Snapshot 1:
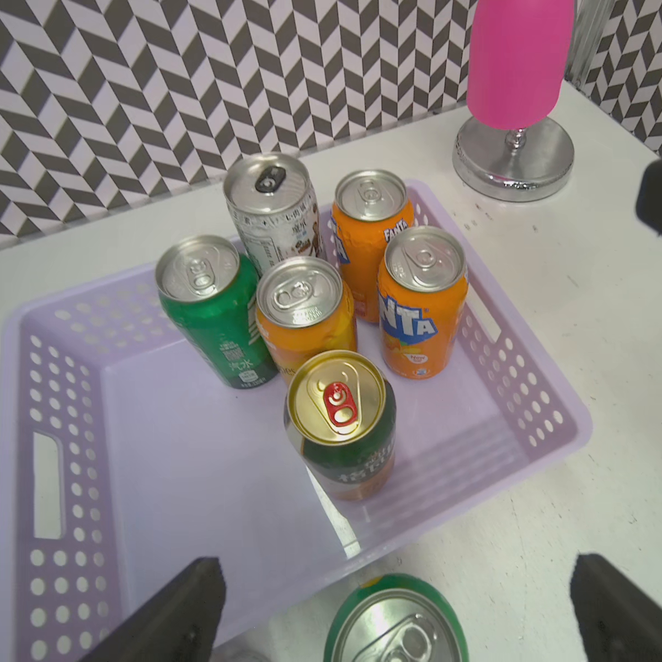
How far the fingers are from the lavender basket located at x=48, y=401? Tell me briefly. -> 11.6 inches.
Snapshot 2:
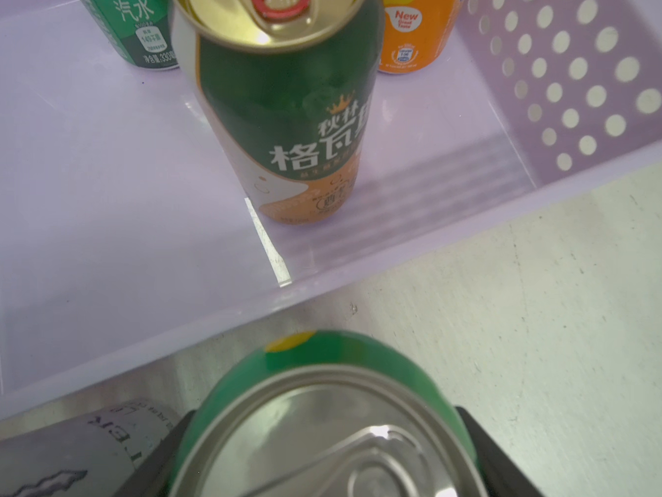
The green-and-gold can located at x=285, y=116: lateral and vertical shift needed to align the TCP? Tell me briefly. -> Adjust 0.3 inches left and 2.8 inches up.
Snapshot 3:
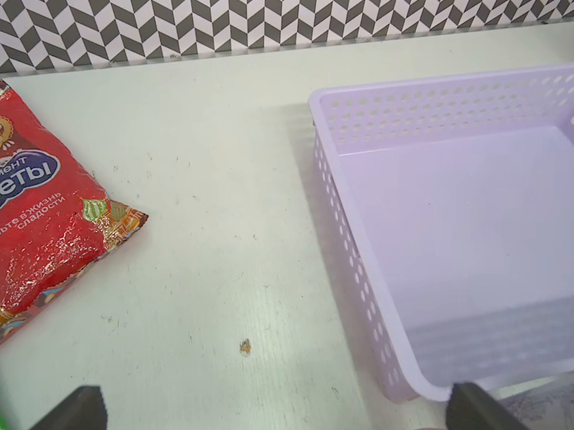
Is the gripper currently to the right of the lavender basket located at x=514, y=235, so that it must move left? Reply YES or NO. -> NO
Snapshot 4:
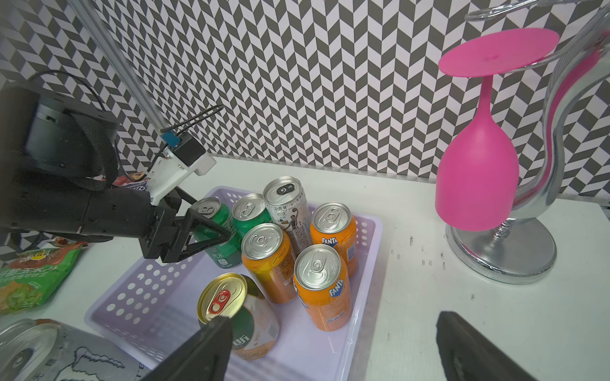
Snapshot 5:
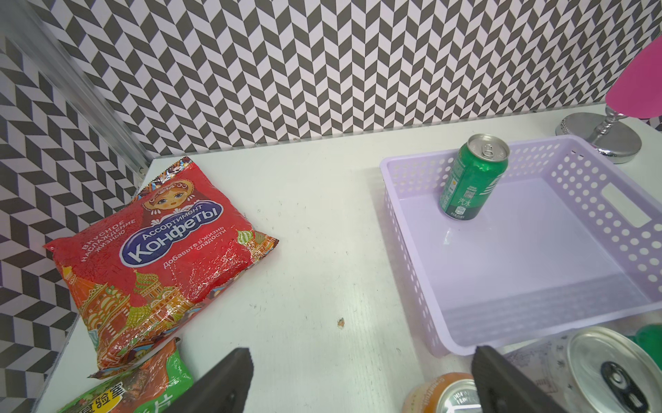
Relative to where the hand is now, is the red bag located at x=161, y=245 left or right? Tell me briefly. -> Left, I think.
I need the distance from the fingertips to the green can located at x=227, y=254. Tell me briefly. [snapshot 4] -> That's about 12.5 inches.
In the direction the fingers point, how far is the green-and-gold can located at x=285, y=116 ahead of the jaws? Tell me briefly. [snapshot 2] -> Something like 1.4 inches.
